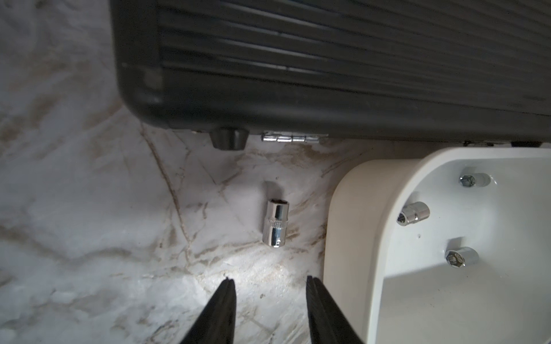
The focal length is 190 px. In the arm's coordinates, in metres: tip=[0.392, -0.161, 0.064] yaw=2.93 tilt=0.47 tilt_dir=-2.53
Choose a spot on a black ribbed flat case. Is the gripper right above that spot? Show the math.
Black ribbed flat case: at (328, 74)
Going straight down, the gripper lands at: (249, 242)
Error right in the image ≈ 0.018 m
Error up in the image ≈ 0.090 m
Image right, in the arm's axes = (cos(yaw), sin(yaw)) = (cos(2.93), sin(2.93)) = (-0.978, 0.210)
Image up, in the arm's axes = (-sin(yaw), cos(yaw)) = (-0.210, -0.978)
Move = error right * image right + error up * image up = 0.018 * (-0.978, 0.210) + 0.090 * (-0.210, -0.978) = (-0.037, -0.084) m
Goal = tip + move = (0.392, -0.161) + (-0.037, -0.084) = (0.355, -0.245) m
Length of the move = sqrt((-0.037)^2 + (-0.084)^2) = 0.092 m
Lined up (within 0.02 m)? 0.092 >= 0.02, so no
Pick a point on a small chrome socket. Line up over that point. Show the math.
Small chrome socket: at (275, 223)
Going straight down, the gripper lands at: (249, 242)
Error right in the image ≈ 0.015 m
Error up in the image ≈ 0.016 m
Image right, in the arm's axes = (cos(yaw), sin(yaw)) = (cos(2.93), sin(2.93)) = (-0.978, 0.210)
Image up, in the arm's axes = (-sin(yaw), cos(yaw)) = (-0.210, -0.978)
Move = error right * image right + error up * image up = 0.015 * (-0.978, 0.210) + 0.016 * (-0.210, -0.978) = (-0.018, -0.012) m
Goal = tip + move = (0.392, -0.161) + (-0.018, -0.012) = (0.374, -0.173) m
Length of the move = sqrt((-0.018)^2 + (-0.012)^2) = 0.022 m
Lined up before moving (within 0.02 m)? 0.022 >= 0.02, so no
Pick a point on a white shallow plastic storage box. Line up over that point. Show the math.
White shallow plastic storage box: at (352, 223)
Going straight down, the gripper lands at: (249, 242)
Error right in the image ≈ 0.054 m
Error up in the image ≈ 0.021 m
Image right, in the arm's axes = (cos(yaw), sin(yaw)) = (cos(2.93), sin(2.93)) = (-0.978, 0.210)
Image up, in the arm's axes = (-sin(yaw), cos(yaw)) = (-0.210, -0.978)
Move = error right * image right + error up * image up = 0.054 * (-0.978, 0.210) + 0.021 * (-0.210, -0.978) = (-0.057, -0.009) m
Goal = tip + move = (0.392, -0.161) + (-0.057, -0.009) = (0.335, -0.170) m
Length of the move = sqrt((-0.057)^2 + (-0.009)^2) = 0.058 m
Lined up before moving (within 0.02 m)? 0.058 >= 0.02, so no
